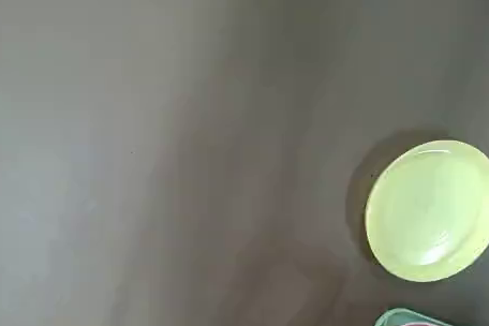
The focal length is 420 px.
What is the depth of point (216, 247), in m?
0.527
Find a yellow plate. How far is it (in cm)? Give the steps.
Position in the image: (434, 203)
Edge pixels: (380, 263), (486, 157)
Size in pixels = sqrt((486 - 380)**2 + (263 - 157)**2) = 150 px
Actual size ~ 18.6 cm
Depth = focal length * actual size / size in pixels = 420 * 18.6 / 150 = 52.1 cm
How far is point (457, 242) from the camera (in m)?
0.554
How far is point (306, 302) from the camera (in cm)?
55.8
